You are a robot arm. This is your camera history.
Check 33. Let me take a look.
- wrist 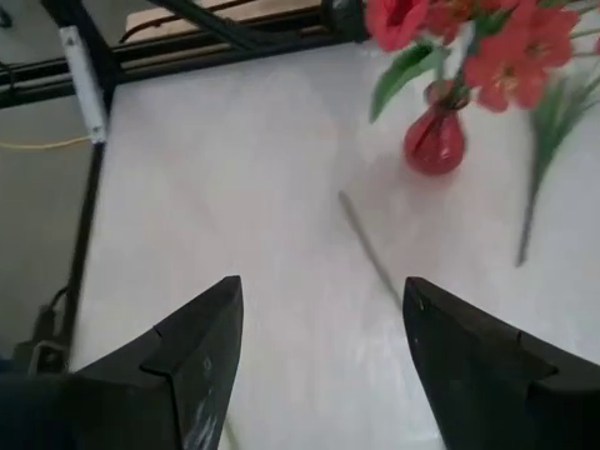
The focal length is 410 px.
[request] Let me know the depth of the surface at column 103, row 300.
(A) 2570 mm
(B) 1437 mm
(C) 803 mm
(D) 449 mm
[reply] (D)
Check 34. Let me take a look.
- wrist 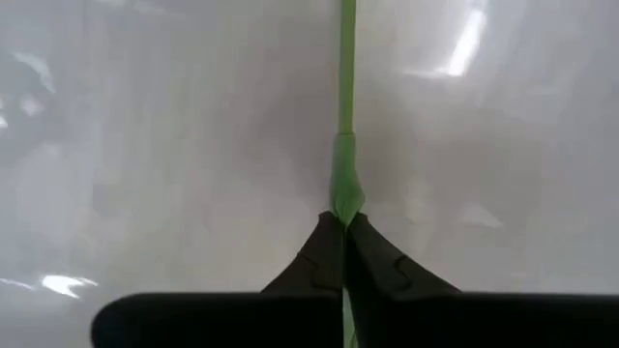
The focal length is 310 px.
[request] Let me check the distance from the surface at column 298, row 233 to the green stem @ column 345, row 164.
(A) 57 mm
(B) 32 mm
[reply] (B)
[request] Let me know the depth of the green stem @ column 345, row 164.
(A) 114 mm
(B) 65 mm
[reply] (A)
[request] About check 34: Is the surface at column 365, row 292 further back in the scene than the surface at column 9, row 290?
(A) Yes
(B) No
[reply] (B)
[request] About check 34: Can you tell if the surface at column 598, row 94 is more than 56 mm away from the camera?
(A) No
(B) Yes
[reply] (B)
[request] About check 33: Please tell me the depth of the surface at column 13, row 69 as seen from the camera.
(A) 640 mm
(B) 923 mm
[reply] (A)
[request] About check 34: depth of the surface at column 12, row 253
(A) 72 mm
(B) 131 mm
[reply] (B)
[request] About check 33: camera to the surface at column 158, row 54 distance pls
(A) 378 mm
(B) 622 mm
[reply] (B)
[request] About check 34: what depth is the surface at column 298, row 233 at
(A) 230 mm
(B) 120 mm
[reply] (B)
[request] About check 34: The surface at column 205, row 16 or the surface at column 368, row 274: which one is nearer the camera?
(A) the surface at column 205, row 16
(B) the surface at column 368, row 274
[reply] (B)
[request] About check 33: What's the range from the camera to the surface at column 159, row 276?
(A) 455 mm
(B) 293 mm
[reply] (A)
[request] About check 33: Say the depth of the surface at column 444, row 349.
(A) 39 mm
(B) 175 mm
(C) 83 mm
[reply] (C)
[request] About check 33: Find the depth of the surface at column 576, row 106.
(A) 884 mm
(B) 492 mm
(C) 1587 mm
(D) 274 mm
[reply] (B)
